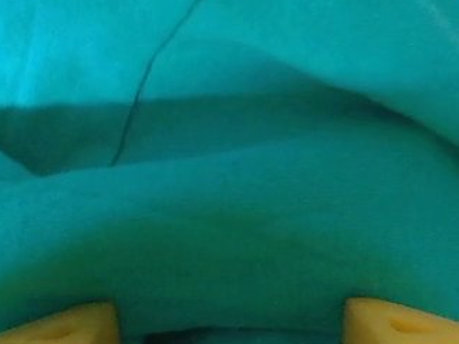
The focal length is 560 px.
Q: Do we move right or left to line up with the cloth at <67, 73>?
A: left
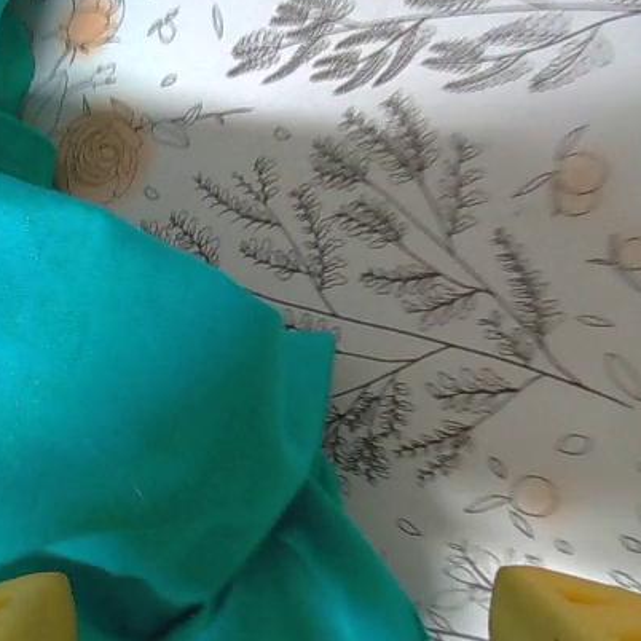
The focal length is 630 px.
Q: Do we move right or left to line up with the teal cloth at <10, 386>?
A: left
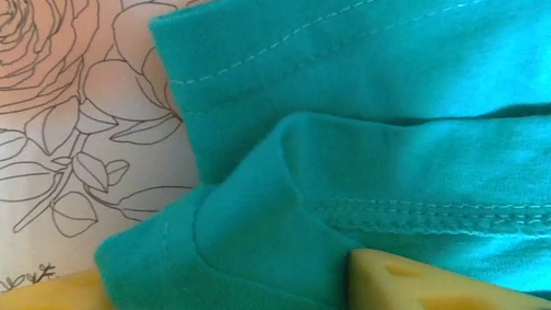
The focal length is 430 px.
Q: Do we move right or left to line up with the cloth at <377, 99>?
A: right
